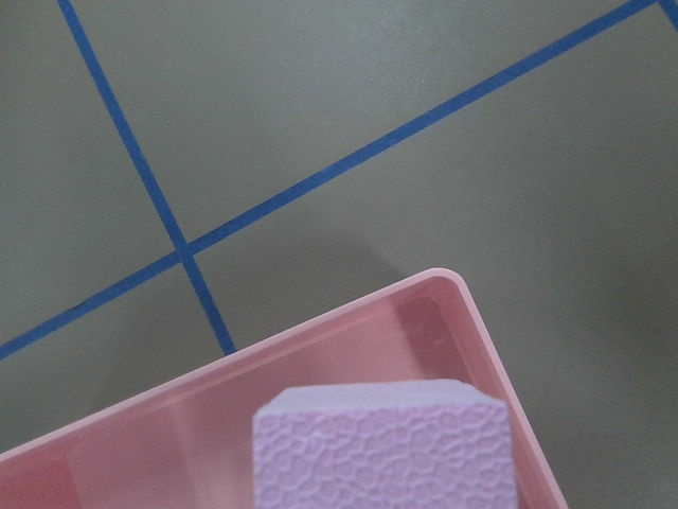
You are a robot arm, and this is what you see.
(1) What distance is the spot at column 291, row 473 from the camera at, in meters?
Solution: 0.099 m
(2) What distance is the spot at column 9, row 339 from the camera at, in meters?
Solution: 0.391 m
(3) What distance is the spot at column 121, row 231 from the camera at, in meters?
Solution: 0.386 m
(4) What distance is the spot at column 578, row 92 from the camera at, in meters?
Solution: 0.351 m
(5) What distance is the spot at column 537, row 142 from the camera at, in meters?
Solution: 0.351 m
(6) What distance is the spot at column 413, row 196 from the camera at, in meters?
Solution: 0.359 m
